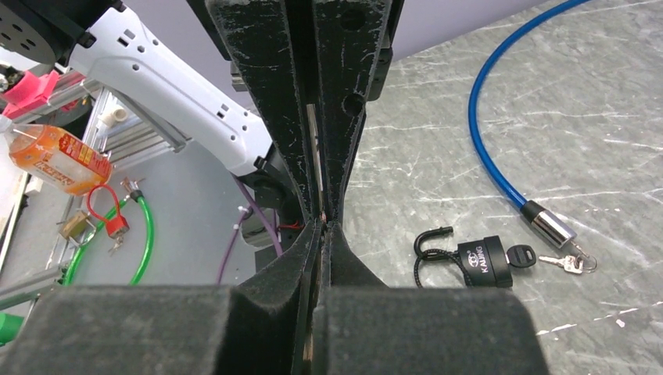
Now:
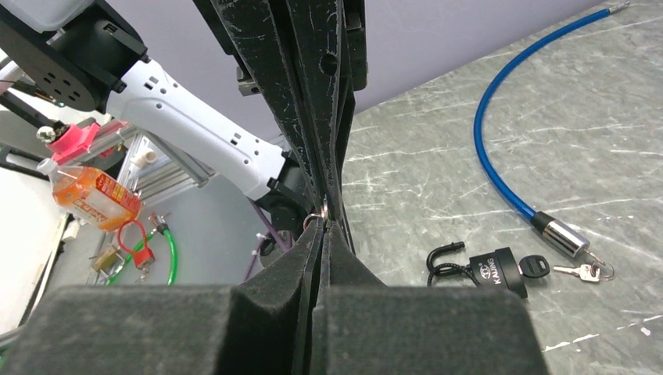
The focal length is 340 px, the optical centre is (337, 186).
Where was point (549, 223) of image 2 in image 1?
[539, 213]
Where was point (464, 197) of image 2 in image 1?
[454, 179]
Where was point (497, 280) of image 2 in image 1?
[485, 269]
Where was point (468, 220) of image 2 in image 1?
[458, 204]
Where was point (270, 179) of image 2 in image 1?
[258, 158]
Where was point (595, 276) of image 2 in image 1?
[578, 268]
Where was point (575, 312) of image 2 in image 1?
[556, 301]
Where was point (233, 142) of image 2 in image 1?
[219, 115]
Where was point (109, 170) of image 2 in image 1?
[73, 126]
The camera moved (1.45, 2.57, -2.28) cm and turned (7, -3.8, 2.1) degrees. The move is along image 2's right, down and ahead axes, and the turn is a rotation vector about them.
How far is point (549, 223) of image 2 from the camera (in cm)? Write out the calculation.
Match in image 1: (539, 213)
Lens distortion: small
Corrected for the turn = (539, 213) rotated by (-7, 3.8, -2.1) degrees = (576, 249)
Shift in x = 576 - 549 = 27 px
Pixels from centre = 576 - 337 = 239 px
Depth = (focal length * move right - pixels from centre * move ahead) / shift = (340 * 1.45 - 239 * (-2.28)) / 27 = (493 - (-544.92)) / 27 = 1037.92 / 27 = 38.4 cm
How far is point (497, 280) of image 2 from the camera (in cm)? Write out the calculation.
Match in image 1: (485, 269)
Lens distortion: small
Corrected for the turn = (485, 269) rotated by (-7, 3.8, -2.1) degrees = (523, 312)
Shift in y = 312 - 280 = 32 px
Pixels from centre = 312 - 186 = 126 px
Depth = (focal length * move down - pixels from centre * move ahead) / shift = (340 * 2.57 - 126 * (-2.28)) / 32 = (873.8 - (-287.28)) / 32 = 1161.08 / 32 = 36.3 cm
